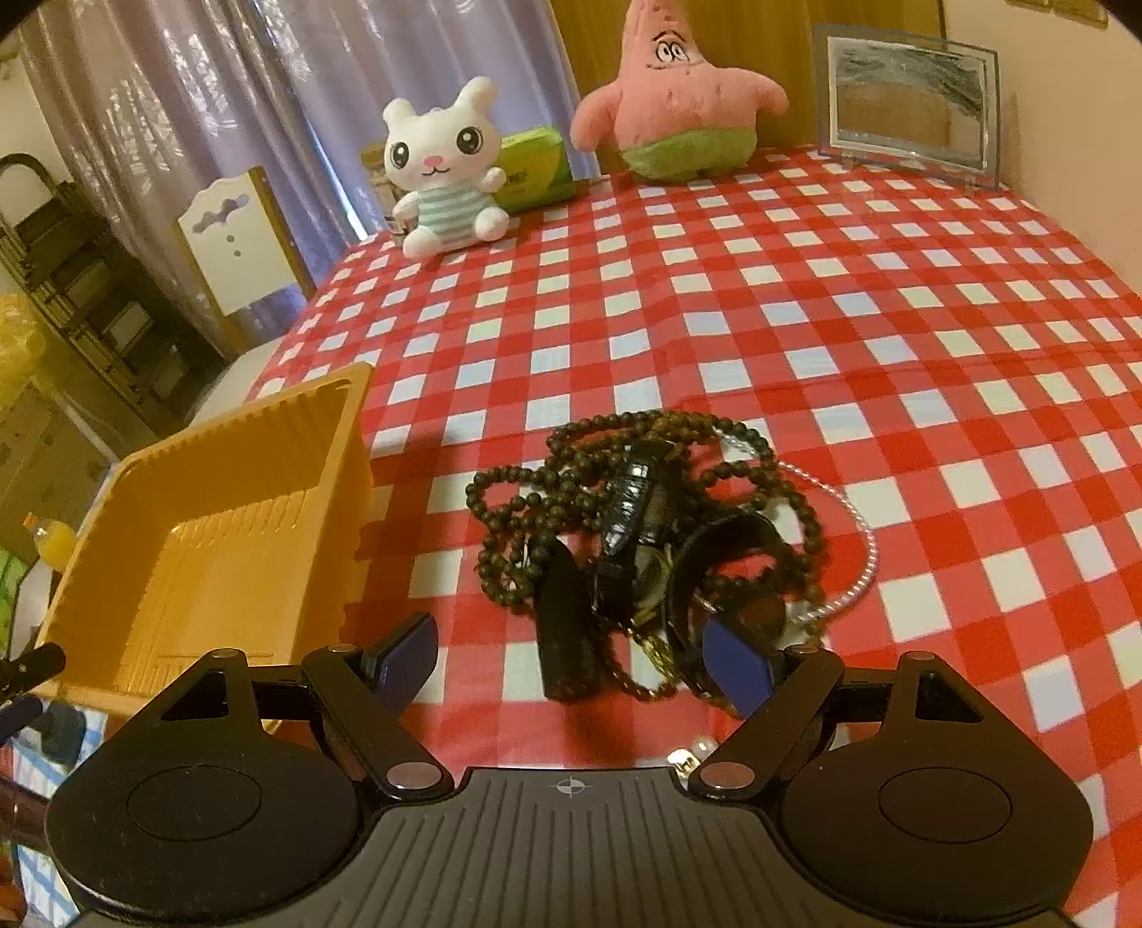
**Question:** Depth check: which is nearer the camera, the red-checked table located at [786, 300] or the green box located at [536, 168]?
**Answer:** The red-checked table.

**Question:** What's the depth of the black tube located at [568, 636] in this frame?
**Answer:** 8.3 inches.

**Question:** Camera distance of the white bunny plush located at [447, 165]?
**Answer:** 17.5 inches.

**Question:** Calculate the distance from the red-checked table located at [786, 300] to the pink starfish plush located at [675, 93].
**Answer:** 11.0 inches.

**Question:** What is the depth value of the pink starfish plush located at [675, 93]?
**Answer:** 16.4 inches.

**Question:** Check whether the width of the black tube located at [568, 636] is under 0.56 inches. (yes/no)
**Answer:** No.

